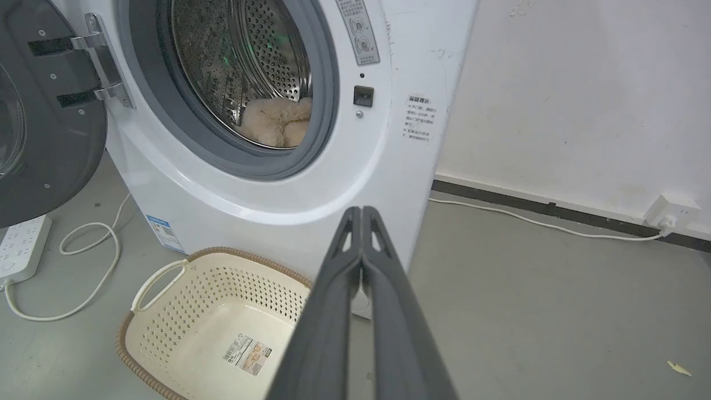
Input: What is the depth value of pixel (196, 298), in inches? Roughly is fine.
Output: 22
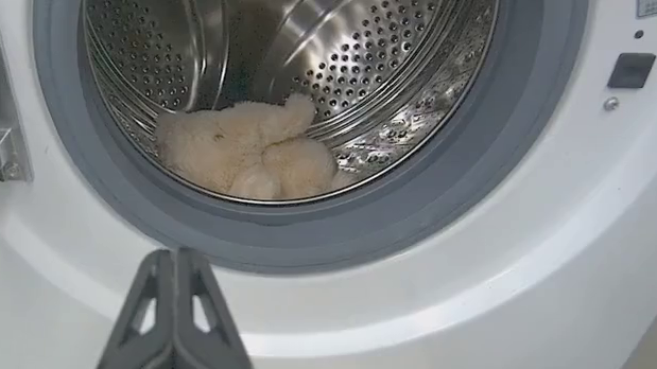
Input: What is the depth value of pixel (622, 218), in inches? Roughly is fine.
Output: 16
